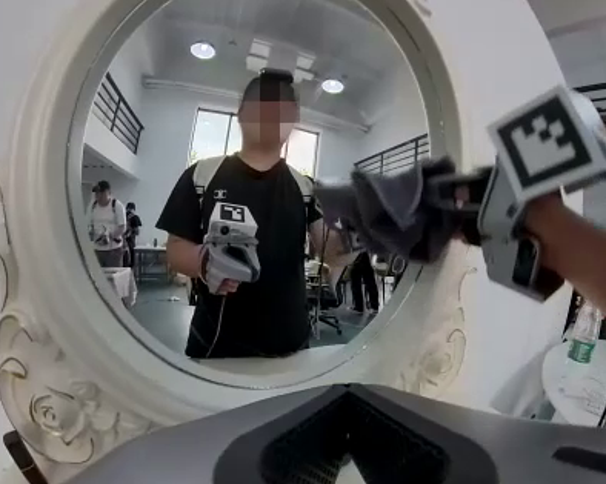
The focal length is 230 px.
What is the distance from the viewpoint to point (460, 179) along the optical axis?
18.0 cm

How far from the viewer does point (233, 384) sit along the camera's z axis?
22.9 cm

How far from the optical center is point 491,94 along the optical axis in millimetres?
321

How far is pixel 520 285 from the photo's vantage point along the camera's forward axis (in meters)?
0.137

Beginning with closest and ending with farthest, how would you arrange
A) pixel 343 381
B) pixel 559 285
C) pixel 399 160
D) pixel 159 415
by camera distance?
pixel 559 285 < pixel 159 415 < pixel 343 381 < pixel 399 160

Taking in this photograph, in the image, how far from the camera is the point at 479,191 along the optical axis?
0.165 meters

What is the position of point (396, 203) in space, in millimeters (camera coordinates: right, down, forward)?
(92, -41, 221)

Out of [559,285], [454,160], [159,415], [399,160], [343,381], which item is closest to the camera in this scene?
[559,285]

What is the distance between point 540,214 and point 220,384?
1.130ft

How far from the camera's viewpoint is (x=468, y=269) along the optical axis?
1.006ft

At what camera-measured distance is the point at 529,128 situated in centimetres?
10.3

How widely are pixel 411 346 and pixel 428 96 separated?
38.9 cm

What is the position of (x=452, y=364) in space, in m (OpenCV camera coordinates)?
(0.248, 0.205, 0.303)

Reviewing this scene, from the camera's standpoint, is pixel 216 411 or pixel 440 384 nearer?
pixel 216 411

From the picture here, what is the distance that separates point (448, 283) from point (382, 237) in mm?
147

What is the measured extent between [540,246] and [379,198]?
15.4 cm

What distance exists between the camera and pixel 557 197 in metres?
0.115

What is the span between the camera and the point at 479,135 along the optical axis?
11.73 inches

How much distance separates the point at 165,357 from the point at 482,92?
600mm

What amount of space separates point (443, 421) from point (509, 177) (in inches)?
6.23

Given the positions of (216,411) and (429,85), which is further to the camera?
(429,85)

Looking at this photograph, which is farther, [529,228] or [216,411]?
[216,411]

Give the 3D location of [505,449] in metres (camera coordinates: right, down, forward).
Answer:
(0.053, 0.056, 0.033)
